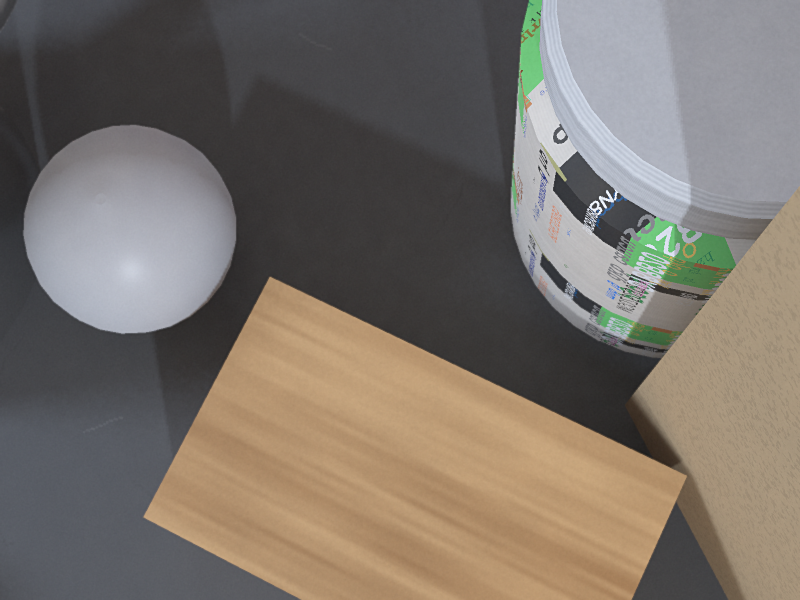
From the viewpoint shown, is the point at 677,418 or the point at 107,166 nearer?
the point at 677,418

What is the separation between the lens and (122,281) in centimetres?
25.1

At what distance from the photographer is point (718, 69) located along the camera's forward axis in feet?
0.592

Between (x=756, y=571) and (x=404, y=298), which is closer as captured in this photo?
(x=756, y=571)

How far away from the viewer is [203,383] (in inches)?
11.21

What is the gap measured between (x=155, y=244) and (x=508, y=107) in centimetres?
9.4

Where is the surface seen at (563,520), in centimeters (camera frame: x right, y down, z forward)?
(3.2, 4.3, 24.0)

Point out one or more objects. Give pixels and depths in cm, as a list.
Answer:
- block [401, 474]: 24.4 cm

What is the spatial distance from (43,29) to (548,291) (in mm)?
142

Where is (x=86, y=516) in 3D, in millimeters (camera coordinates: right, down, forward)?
(-71, 49, 280)

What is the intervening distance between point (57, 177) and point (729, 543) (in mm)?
152

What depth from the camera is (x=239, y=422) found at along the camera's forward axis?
24.8cm

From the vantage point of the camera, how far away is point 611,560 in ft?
0.780

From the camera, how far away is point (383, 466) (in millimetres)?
245

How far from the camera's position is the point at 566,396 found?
0.914 ft

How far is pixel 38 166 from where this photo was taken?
299 millimetres

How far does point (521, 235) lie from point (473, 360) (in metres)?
0.033

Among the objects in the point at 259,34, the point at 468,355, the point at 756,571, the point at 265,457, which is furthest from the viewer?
the point at 259,34
